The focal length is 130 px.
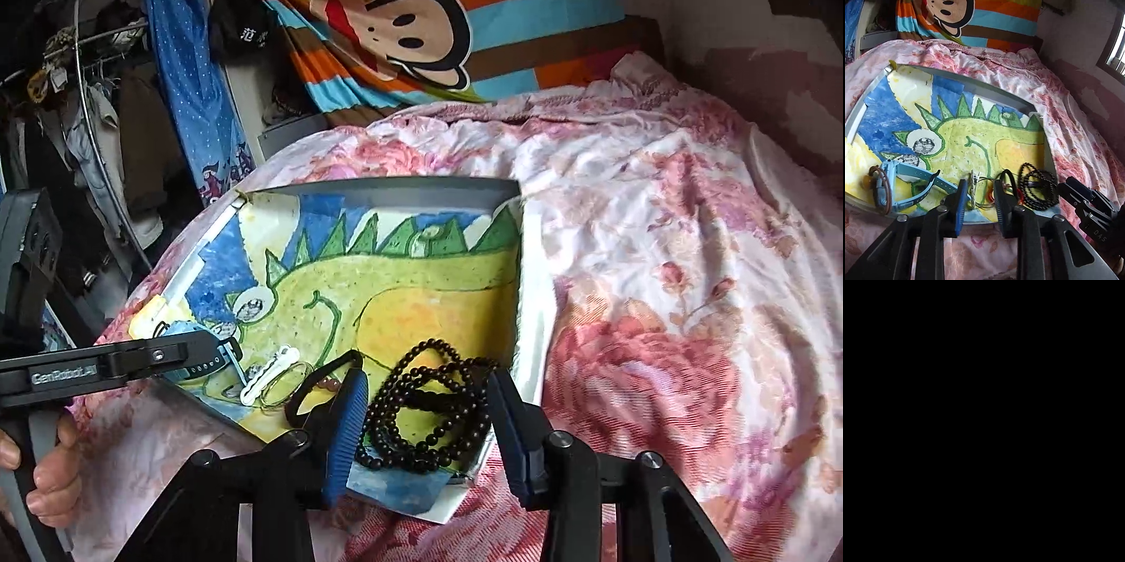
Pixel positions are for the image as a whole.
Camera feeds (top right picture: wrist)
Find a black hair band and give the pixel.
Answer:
(1008,179)

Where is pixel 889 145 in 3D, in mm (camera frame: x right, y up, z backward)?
(-132, -5, -149)

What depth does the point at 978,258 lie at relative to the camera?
11.6 centimetres

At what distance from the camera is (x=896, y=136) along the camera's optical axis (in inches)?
6.33

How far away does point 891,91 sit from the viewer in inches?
7.24

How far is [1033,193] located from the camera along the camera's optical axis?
19.9cm

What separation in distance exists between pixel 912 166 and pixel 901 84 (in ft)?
0.564

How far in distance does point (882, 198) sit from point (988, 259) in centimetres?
14.7

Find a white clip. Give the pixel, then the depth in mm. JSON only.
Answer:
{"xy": [974, 183], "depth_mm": 175}

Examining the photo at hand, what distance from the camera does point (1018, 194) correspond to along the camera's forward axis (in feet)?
0.604

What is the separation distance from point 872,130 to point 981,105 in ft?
0.675

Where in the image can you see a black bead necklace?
(1038,187)

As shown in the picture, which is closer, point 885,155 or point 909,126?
point 885,155

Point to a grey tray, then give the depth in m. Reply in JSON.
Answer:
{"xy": [982, 86], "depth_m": 0.267}

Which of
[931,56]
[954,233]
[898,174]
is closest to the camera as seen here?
[954,233]

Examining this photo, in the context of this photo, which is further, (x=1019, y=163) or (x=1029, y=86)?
(x=1029, y=86)

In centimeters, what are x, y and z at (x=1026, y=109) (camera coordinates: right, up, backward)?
(10.0, 7.3, -30.7)

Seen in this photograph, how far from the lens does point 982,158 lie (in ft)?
0.673

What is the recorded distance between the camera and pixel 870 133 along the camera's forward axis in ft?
0.442

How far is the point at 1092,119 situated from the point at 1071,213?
3.275ft

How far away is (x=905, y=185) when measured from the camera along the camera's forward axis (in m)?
0.135

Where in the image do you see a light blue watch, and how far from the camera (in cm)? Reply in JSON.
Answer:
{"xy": [905, 185], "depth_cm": 13.5}

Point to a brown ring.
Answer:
[888, 192]
